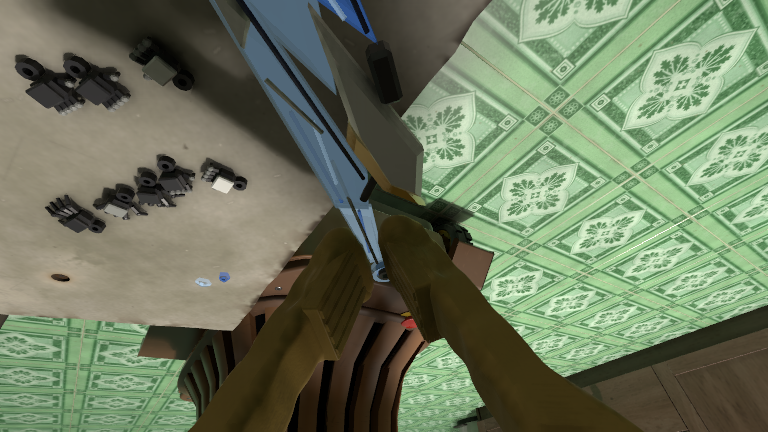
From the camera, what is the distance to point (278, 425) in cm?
8.2

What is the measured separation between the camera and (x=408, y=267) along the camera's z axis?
0.336 feet

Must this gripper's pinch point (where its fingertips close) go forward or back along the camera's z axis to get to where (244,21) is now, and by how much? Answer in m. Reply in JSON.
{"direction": "back", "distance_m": 0.073}

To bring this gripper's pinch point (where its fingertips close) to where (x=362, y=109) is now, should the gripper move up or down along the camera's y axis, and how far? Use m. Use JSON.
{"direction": "up", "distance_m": 0.037}

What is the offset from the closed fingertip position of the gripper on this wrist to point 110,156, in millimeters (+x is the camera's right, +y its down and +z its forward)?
(-104, -37, 1)

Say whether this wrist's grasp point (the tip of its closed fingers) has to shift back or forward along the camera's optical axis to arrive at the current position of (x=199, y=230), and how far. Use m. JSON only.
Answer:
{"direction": "forward", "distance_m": 0.039}

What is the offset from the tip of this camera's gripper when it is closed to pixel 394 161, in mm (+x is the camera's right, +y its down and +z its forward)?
(6, -28, -48)

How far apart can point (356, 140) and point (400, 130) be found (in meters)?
0.011

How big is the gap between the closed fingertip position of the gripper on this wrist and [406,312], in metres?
0.374

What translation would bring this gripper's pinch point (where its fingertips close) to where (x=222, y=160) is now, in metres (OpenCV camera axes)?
(-0.063, -0.037, 0.008)

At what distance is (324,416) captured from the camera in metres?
0.463

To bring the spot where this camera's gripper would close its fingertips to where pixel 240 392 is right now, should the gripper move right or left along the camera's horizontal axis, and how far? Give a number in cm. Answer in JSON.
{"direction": "left", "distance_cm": 2.9}

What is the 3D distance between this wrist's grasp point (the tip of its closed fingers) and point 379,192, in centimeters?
45.0

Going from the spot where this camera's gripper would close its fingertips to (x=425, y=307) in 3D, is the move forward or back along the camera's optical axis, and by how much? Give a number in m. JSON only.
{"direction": "back", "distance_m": 0.038}

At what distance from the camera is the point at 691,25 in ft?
1.379

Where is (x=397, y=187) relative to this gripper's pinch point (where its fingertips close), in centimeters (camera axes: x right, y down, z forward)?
(0.7, -2.2, -3.9)

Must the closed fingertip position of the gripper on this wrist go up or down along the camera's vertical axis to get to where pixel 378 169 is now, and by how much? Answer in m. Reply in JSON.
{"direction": "up", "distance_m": 0.026}

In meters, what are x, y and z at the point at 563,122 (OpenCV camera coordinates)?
(0.264, -0.138, 0.511)

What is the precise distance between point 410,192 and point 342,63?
42mm
